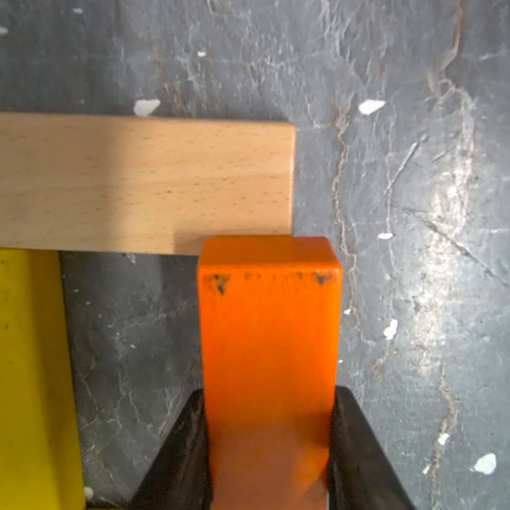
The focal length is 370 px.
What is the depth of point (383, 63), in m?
0.09
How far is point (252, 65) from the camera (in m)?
0.09
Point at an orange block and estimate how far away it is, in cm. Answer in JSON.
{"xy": [267, 280], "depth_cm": 7.1}
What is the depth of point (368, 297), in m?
0.10
